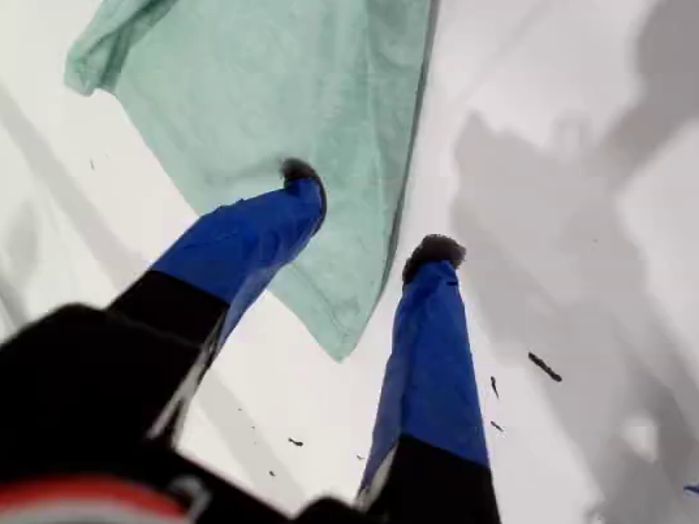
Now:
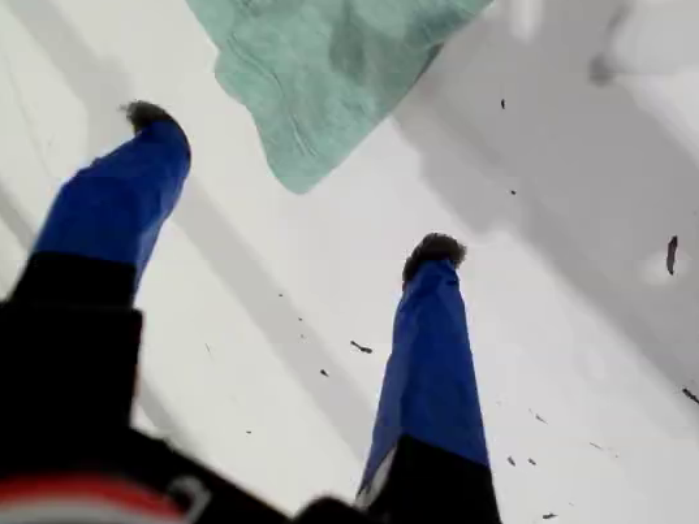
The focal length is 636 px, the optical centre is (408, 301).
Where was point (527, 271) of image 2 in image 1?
[381, 326]
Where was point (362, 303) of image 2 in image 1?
[280, 378]
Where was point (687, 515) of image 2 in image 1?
[522, 518]
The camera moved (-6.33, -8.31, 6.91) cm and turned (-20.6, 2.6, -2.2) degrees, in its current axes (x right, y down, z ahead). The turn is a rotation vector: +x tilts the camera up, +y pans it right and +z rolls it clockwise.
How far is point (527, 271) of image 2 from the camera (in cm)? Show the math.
In image 1: (381, 326)
Lens distortion: small
Corrected for the turn = (381, 326) rotated by (20.6, -2.6, 2.2) degrees = (353, 88)
Disparity in y = 88 - 271 = -183 px
Pixels from centre = 88 - 301 = -213 px
Depth = (focal length * move down - pixels from centre * move ahead) / disparity = (636 * (-8.31) - (-213) * 6.91) / (-183) = (-5285.16 - (-1471.83)) / (-183) = -3813.33 / (-183) = 20.8 cm
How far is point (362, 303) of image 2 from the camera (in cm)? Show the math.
In image 1: (280, 378)
Lens distortion: small
Corrected for the turn = (280, 378) rotated by (20.6, -2.6, 2.2) degrees = (248, 140)
Disparity in y = 140 - 303 = -163 px
Pixels from centre = 140 - 301 = -161 px
Depth = (focal length * move down - pixels from centre * move ahead) / disparity = (636 * (-8.31) - (-161) * 6.91) / (-163) = (-5285.16 - (-1112.51)) / (-163) = -4172.65 / (-163) = 25.6 cm
